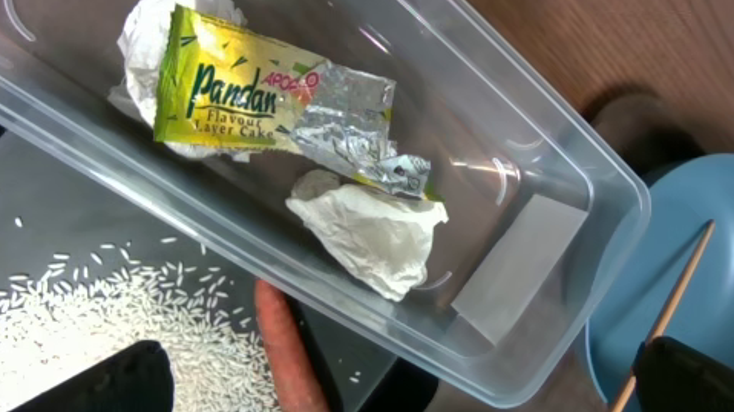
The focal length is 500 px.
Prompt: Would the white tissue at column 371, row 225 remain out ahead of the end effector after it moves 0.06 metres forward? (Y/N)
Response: Y

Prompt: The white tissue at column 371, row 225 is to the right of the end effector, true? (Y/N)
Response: N

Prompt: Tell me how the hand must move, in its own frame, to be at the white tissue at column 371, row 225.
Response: 0.015 metres to the left / 0.060 metres down / 0.156 metres forward

